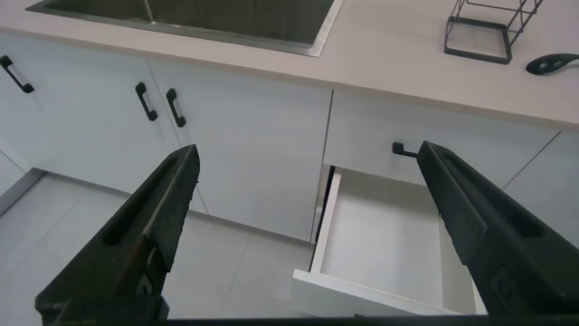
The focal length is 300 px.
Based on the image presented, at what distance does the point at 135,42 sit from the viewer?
1.954 ft

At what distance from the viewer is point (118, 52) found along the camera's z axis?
0.599 m

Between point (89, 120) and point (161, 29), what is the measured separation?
0.412 m

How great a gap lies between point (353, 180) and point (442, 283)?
1.166 feet

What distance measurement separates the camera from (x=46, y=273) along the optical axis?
3.609 feet

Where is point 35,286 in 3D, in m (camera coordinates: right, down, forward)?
(-0.914, 0.443, 1.073)

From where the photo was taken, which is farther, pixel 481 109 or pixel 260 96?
pixel 260 96

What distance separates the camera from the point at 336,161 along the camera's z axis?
69.6 cm

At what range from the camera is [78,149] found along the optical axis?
1.008m

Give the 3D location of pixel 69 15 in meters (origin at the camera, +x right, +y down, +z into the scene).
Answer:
(-0.502, -0.347, 0.681)

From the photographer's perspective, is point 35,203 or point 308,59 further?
point 35,203

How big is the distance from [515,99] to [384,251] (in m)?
0.448

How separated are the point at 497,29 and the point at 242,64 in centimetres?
59.5

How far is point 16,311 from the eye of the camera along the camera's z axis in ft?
3.358

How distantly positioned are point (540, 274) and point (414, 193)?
2.855 ft

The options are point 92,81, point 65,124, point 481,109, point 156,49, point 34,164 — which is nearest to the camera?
point 481,109

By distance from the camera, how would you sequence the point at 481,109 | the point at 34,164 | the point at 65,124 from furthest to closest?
the point at 34,164
the point at 65,124
the point at 481,109

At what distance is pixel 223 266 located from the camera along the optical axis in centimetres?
112.6

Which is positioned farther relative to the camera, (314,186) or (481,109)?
(314,186)

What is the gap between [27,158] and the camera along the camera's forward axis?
3.895 feet

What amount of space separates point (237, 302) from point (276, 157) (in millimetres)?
614

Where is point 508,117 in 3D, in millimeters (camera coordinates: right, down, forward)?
(369, -80, 481)

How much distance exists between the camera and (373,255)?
29.74 inches
